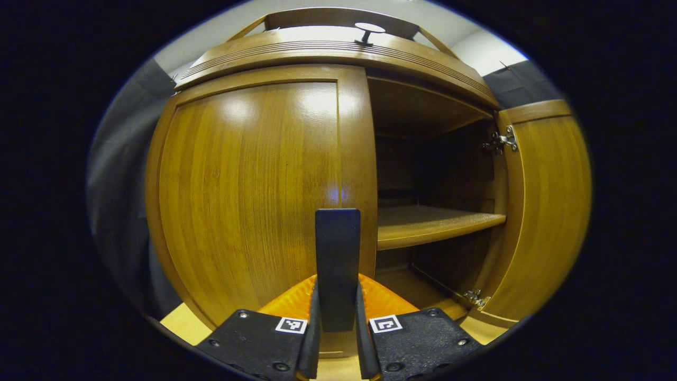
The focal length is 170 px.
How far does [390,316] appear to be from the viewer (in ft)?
0.219

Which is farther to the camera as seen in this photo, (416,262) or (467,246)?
(416,262)

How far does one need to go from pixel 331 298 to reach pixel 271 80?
24.3 cm

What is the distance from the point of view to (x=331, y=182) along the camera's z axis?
15.0 centimetres

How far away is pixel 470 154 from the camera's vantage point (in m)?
0.291

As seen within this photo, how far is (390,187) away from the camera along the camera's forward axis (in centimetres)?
54.0

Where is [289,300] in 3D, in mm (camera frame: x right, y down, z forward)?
(-32, 81, 87)

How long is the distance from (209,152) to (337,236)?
15.4 cm

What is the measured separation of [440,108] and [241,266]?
0.402 m

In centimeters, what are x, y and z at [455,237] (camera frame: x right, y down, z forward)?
(30.7, 13.5, 35.3)

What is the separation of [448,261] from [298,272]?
0.429m

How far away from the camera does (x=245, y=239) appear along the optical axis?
139mm

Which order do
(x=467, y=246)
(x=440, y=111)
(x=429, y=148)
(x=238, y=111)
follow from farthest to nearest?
1. (x=429, y=148)
2. (x=467, y=246)
3. (x=440, y=111)
4. (x=238, y=111)

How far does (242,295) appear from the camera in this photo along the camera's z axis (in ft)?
0.453

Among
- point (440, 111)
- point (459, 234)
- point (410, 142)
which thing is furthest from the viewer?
point (410, 142)

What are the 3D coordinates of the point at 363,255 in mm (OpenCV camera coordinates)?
(23, 66, 144)

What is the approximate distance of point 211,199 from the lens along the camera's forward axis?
13.4 cm

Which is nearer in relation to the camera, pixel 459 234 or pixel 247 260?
pixel 247 260

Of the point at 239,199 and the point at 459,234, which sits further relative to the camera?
the point at 459,234

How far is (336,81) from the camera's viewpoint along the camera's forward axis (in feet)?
0.484

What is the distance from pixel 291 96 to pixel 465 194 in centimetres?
41.0

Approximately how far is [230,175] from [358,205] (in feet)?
0.407

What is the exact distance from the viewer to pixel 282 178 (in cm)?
14.4
